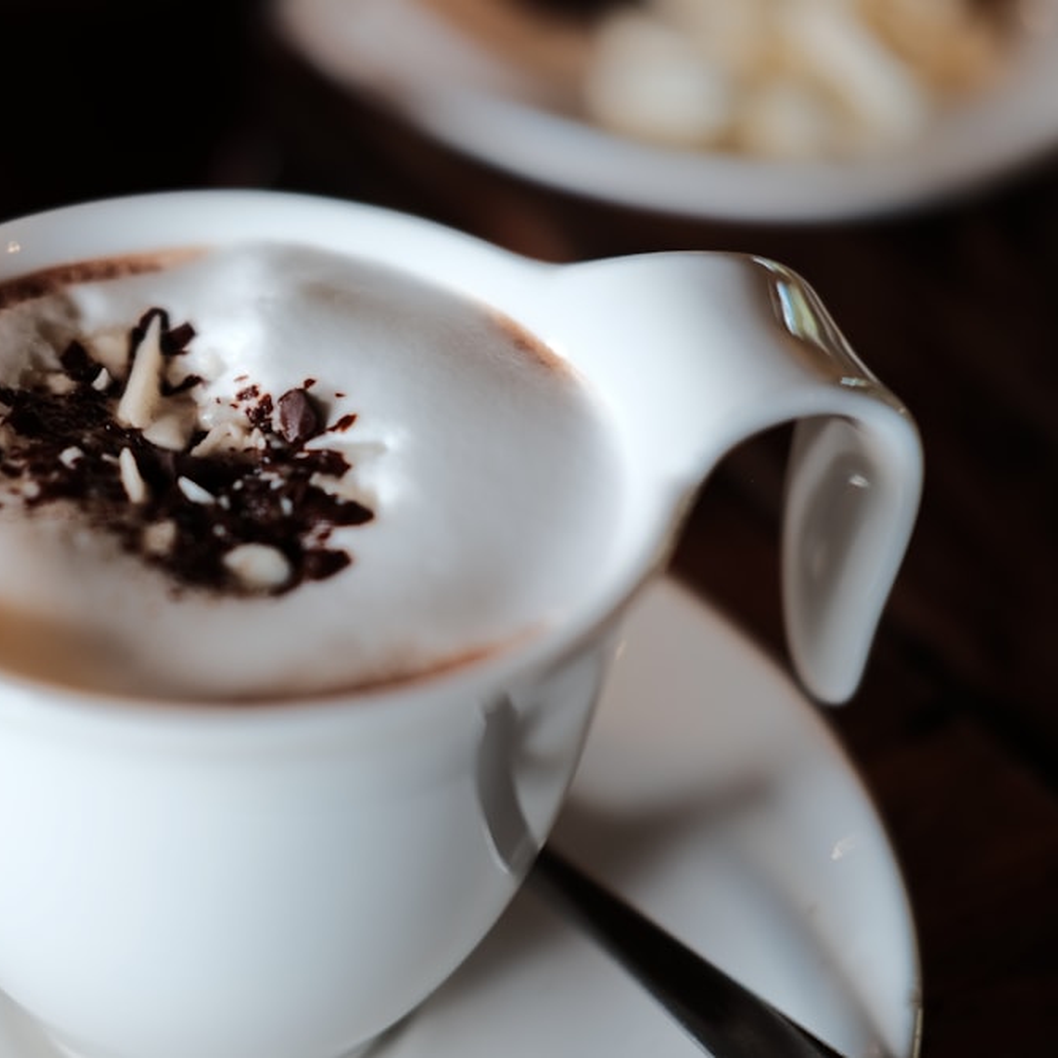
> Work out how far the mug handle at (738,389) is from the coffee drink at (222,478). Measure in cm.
5.1 cm
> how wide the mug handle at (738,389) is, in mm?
23 mm
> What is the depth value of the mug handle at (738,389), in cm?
21.8 cm
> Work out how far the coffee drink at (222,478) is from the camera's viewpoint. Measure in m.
0.228 m
